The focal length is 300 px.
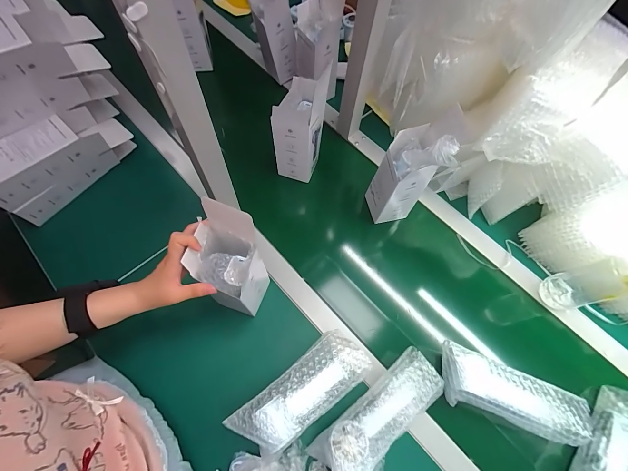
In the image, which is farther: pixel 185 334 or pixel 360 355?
pixel 185 334

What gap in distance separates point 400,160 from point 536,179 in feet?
0.74

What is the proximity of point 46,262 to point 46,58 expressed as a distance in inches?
14.02

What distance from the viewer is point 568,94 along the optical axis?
446mm

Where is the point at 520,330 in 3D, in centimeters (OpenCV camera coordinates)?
(51.8, 23.9, 75.9)

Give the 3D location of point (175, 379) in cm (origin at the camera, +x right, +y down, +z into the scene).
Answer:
(-23.0, 23.9, 50.2)

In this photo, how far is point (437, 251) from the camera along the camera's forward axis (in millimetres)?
851

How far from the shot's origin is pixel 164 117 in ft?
2.43

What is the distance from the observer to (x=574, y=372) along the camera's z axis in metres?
0.66

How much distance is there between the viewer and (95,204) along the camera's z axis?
0.63 metres

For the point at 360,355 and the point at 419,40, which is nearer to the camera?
the point at 360,355

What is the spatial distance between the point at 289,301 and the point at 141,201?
1.317 ft

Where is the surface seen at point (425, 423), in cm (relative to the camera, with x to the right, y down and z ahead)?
(17.9, 30.2, 48.8)

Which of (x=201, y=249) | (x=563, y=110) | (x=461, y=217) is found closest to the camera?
(x=201, y=249)

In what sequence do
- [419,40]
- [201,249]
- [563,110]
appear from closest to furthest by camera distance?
[201,249] < [563,110] < [419,40]

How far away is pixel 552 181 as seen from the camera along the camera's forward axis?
1.607ft

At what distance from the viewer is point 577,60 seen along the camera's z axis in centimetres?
47.7

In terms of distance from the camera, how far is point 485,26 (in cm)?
44.2

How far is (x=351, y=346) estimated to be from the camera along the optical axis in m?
0.47

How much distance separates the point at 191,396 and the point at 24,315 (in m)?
0.26

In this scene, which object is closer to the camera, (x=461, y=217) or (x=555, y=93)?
(x=555, y=93)

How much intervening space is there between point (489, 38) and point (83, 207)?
793 mm

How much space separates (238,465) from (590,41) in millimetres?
881
